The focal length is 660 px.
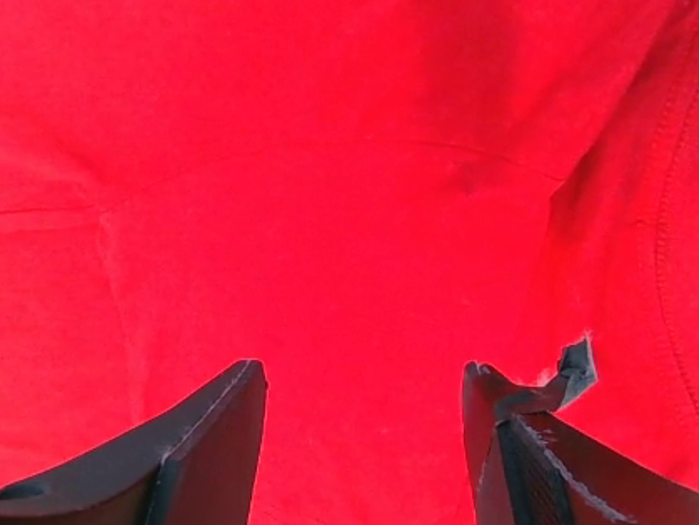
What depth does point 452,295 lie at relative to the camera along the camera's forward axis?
25.8 cm

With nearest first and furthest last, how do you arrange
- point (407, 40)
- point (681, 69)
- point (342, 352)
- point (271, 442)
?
1. point (681, 69)
2. point (407, 40)
3. point (342, 352)
4. point (271, 442)

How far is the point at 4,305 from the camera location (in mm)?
339

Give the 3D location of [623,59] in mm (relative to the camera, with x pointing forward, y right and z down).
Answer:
(214, 90, -67)

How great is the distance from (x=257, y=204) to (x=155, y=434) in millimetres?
185

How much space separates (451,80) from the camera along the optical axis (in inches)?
9.27

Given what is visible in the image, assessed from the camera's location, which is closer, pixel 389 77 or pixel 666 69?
pixel 666 69

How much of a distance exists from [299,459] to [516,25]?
20.8 cm

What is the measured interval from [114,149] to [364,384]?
15.0 centimetres

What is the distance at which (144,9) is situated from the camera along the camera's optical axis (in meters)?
0.267

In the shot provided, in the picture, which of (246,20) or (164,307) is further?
(164,307)

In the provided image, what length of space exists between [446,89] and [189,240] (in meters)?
0.129

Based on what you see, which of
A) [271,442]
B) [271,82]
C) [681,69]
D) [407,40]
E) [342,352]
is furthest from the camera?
[271,442]

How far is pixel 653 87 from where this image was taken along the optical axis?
214 mm

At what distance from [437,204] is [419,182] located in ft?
0.035

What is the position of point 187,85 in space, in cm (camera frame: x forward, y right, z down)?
(27.0, -6.5, -7.1)

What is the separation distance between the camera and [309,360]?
0.946ft

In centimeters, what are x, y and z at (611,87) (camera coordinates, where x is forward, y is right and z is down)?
(21.7, 8.7, -5.8)

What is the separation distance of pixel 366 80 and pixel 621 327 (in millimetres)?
132

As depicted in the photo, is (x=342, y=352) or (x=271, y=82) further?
(x=342, y=352)

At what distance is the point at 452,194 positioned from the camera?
0.808ft

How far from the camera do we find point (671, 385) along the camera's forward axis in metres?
0.237

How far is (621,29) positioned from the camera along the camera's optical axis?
0.211m
